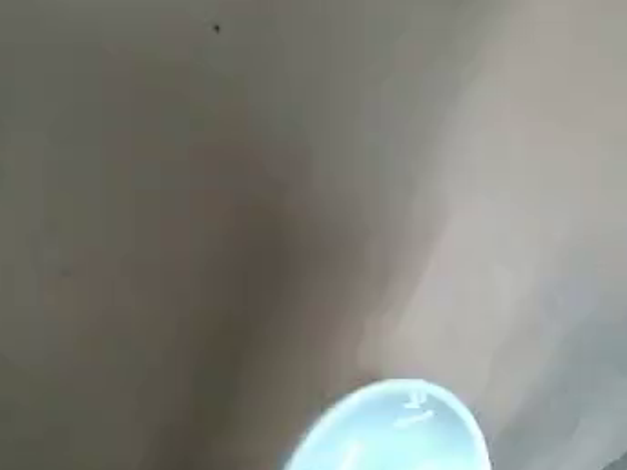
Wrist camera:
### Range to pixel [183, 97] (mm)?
366

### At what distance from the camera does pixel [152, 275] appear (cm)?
39.0

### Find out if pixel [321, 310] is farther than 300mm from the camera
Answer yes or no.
yes

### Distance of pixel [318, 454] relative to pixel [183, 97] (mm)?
256

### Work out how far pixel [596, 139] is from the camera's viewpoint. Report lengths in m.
0.475

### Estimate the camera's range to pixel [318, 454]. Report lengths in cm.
14.8

